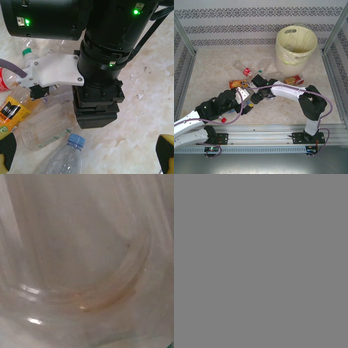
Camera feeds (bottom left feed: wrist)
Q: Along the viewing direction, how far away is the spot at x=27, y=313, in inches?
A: 5.7 in
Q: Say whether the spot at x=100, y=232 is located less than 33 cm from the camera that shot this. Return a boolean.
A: true
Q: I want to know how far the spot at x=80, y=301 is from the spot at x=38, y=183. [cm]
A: 5.3 cm
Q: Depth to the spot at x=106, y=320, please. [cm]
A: 14.0 cm
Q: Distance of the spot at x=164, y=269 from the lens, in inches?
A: 5.5 in
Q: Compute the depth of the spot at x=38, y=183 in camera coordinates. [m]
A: 0.147 m
